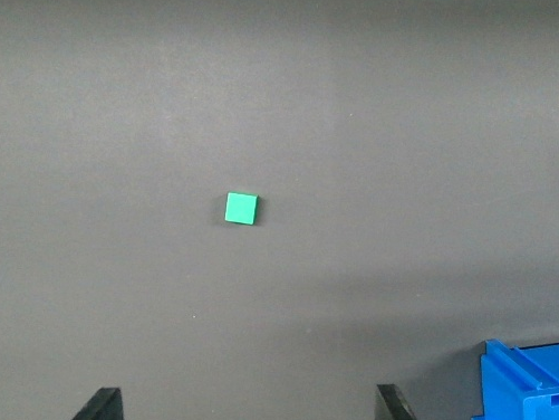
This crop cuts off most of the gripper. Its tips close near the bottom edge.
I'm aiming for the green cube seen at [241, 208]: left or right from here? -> Left, that's it.
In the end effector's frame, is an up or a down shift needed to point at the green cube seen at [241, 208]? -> You'd move up.
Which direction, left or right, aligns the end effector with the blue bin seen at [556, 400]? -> Easy: right.
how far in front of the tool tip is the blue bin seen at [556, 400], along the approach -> Around 28.7 cm to go.
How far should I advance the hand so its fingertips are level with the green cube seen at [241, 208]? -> 40.5 cm along the approach axis.
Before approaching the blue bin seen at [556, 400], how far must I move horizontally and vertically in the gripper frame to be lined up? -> Shift 30.8 cm to the right and 12.3 cm down.
